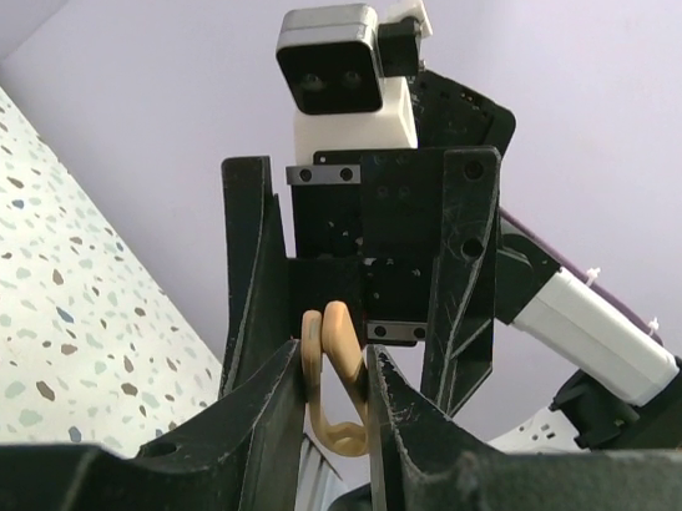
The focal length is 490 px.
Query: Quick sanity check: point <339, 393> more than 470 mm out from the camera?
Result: yes
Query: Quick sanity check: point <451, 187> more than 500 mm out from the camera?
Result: no
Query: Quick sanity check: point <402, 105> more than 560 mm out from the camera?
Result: no
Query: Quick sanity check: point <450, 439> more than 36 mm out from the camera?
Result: yes
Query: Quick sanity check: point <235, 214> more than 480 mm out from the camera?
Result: no
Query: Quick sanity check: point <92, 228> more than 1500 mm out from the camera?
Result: no
